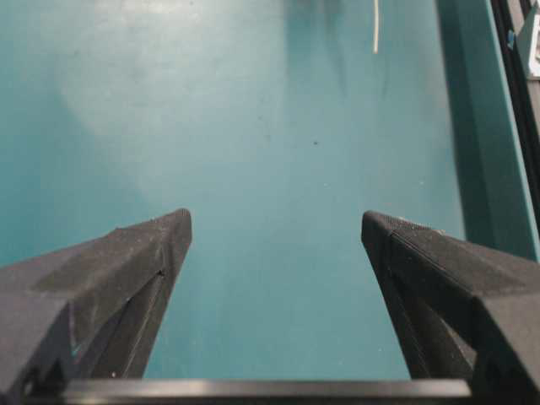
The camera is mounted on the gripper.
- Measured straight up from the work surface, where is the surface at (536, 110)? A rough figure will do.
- It's 36 millimeters up.
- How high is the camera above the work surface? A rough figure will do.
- The camera is at 242 millimeters.
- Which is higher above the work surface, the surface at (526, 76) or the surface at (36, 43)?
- The surface at (526, 76) is higher.
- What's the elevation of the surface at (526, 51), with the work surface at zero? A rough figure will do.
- Its height is 42 millimeters.
